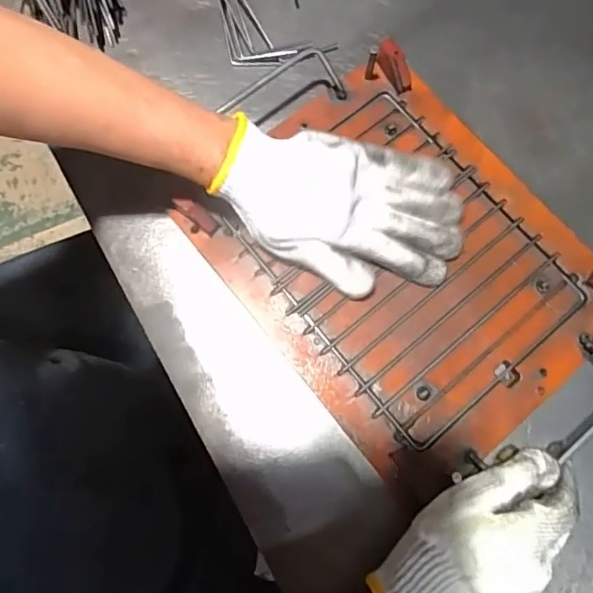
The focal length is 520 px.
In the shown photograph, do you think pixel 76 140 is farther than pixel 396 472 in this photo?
No

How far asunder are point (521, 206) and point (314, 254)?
181mm

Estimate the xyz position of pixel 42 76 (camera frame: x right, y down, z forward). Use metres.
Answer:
(-0.140, -0.122, 0.288)

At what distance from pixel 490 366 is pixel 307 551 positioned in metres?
0.189

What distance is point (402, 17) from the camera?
0.484 meters

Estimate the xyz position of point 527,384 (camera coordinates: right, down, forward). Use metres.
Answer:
(0.175, 0.066, 0.391)

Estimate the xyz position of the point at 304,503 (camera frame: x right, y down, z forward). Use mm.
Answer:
(6, 151, 385)

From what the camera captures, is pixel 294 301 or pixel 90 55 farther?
pixel 294 301

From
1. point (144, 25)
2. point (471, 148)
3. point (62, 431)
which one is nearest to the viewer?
point (62, 431)

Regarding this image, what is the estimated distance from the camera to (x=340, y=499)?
382 millimetres

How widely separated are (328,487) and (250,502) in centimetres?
5.8

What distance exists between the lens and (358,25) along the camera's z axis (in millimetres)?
483

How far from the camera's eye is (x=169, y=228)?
0.435 metres

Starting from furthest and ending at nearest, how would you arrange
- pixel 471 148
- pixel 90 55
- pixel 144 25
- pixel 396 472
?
pixel 144 25
pixel 471 148
pixel 396 472
pixel 90 55

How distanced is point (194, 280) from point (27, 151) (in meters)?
1.004

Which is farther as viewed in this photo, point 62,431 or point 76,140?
point 76,140

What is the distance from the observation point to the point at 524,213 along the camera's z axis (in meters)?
0.419

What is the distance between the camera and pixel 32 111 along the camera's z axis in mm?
300

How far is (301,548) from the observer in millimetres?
377

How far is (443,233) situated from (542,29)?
0.238 m

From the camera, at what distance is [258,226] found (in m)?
0.382

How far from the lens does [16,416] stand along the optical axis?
0.816 feet

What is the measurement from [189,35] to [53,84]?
22.7cm
